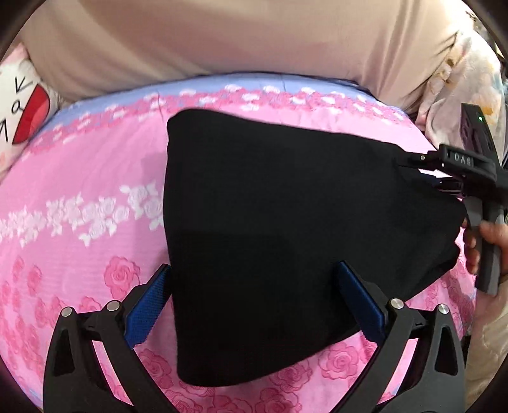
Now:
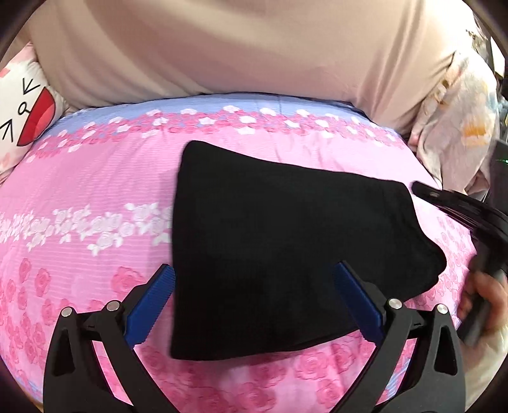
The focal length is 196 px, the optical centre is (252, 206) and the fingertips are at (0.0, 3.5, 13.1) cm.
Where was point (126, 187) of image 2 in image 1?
[120, 170]
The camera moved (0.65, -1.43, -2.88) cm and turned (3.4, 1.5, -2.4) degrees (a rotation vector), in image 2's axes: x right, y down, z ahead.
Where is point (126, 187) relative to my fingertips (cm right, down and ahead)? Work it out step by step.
In image 1: (120, 170)
Lens distortion: too large to triangulate
Depth ≈ 23.3 cm
Right of the camera ≈ -17.8 cm
Down from the camera ≈ -2.7 cm
Offset = (right, down, depth) − fingertips = (-17.8, -2.7, 23.3) − (0.0, 3.5, 13.1) = (-17.8, -6.2, 10.2) cm
Between the fingers? no
